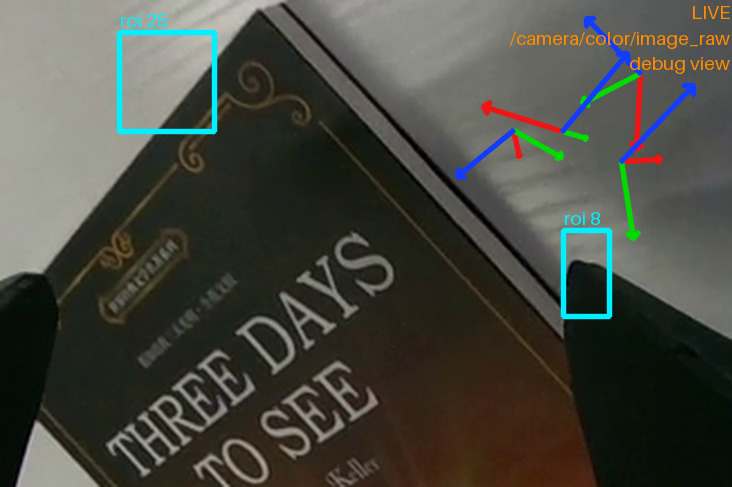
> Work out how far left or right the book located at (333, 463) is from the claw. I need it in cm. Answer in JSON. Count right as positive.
{"right_cm": 0.5}
